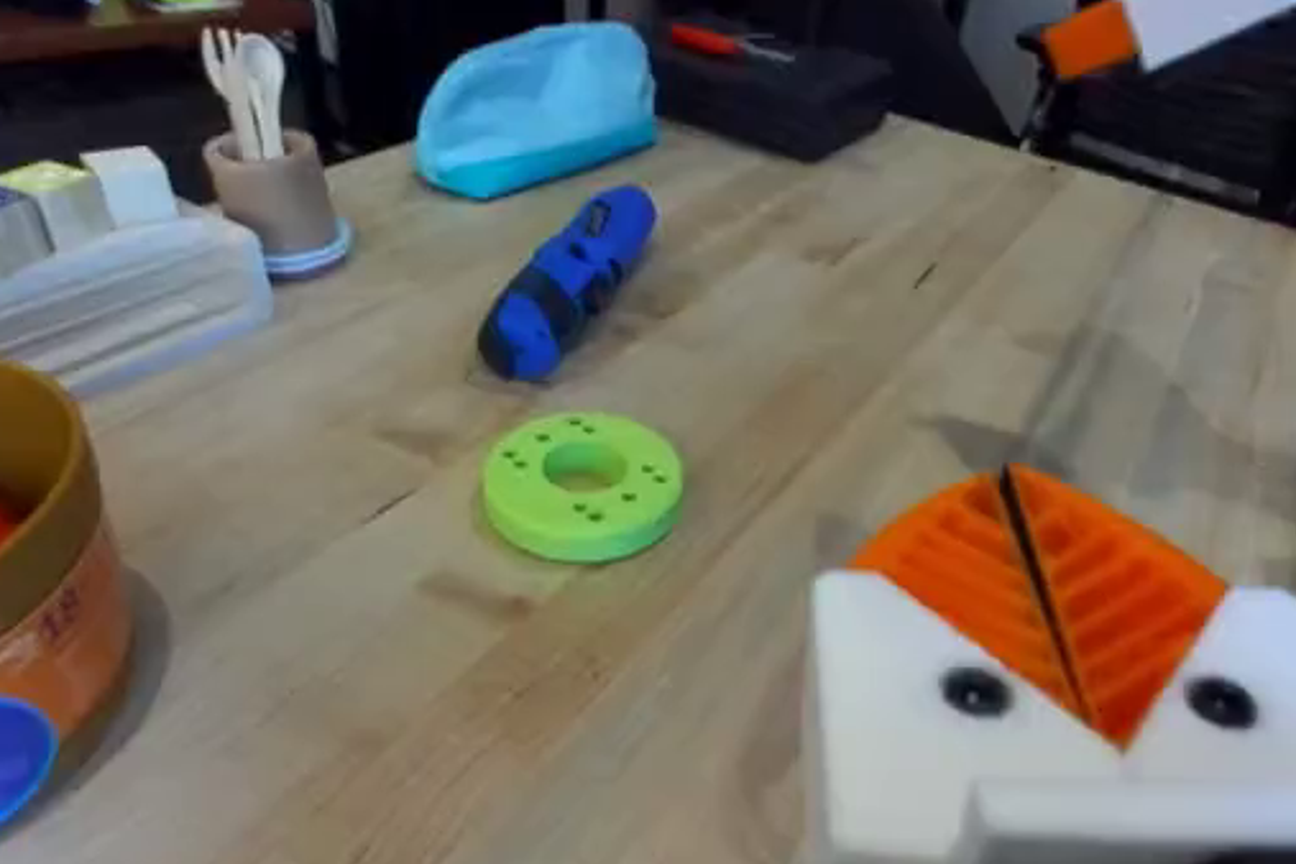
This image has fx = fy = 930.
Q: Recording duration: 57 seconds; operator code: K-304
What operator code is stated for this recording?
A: The stated operator code is K-304.
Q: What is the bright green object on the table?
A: It is a thick, flat ring with small holes in its upper face.
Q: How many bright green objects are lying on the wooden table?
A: There is one bright green object lying on the wooden table.
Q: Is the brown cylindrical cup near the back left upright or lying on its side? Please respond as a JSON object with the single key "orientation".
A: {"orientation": "upright"}
Q: Any idea how wide the blue screwdriver located at (571,274) is in meters? A rough figure will do. Return JSON.
A: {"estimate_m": 0.05}
Q: distance camera the light blue pouch located at (543,108)
Measure in meters. A rough figure will do. Return JSON.
A: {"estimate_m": 0.70}
